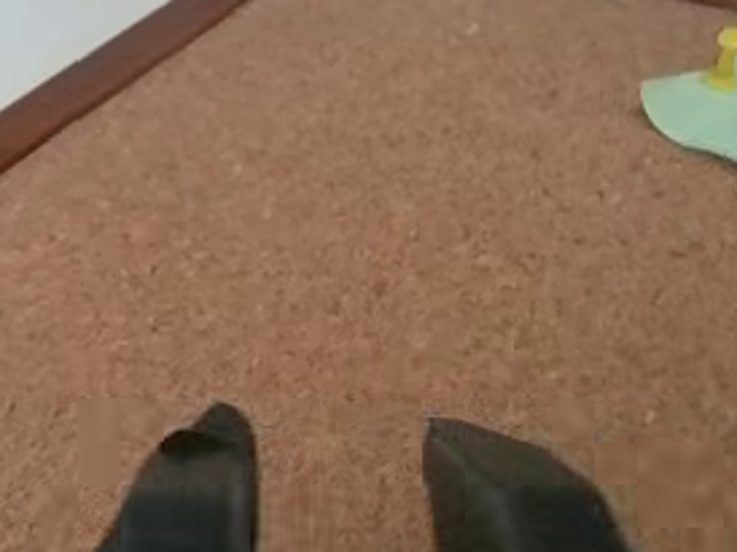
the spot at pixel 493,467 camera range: 88 millimetres
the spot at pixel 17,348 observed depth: 189 millimetres
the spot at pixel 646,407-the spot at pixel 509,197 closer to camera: the spot at pixel 646,407
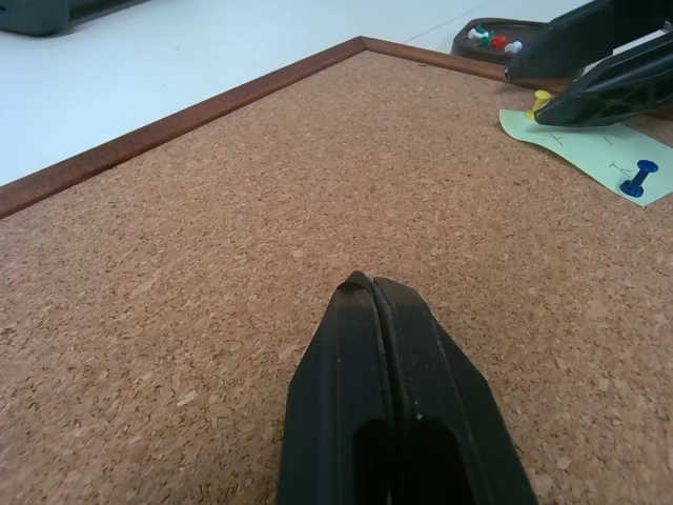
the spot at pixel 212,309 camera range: 114 millimetres
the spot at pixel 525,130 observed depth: 184 millimetres
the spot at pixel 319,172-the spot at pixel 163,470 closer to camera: the spot at pixel 163,470
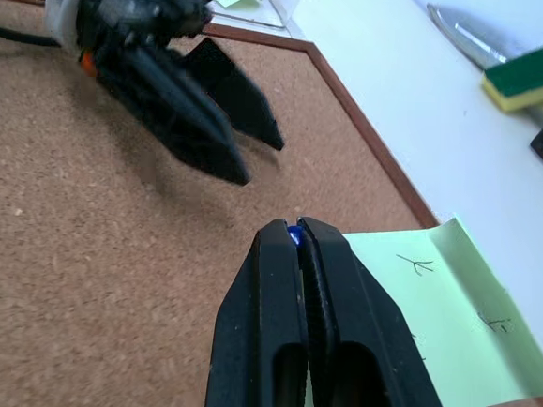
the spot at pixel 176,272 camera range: 163 millimetres
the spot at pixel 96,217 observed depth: 162 millimetres
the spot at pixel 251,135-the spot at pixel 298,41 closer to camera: the spot at pixel 251,135
